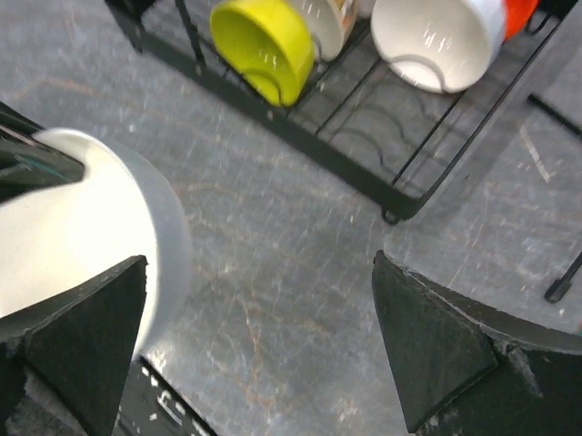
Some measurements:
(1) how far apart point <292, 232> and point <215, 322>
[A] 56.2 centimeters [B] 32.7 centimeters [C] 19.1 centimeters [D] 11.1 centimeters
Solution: [D] 11.1 centimeters
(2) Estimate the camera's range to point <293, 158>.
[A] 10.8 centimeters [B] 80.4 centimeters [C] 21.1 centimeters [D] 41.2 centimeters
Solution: [D] 41.2 centimeters
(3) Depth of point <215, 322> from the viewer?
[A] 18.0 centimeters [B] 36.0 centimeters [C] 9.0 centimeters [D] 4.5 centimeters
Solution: [B] 36.0 centimeters
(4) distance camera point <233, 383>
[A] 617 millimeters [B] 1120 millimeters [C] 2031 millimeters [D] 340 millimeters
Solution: [D] 340 millimeters
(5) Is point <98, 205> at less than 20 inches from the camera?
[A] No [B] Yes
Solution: [B] Yes
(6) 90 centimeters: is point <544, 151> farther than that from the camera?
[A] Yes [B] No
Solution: [B] No
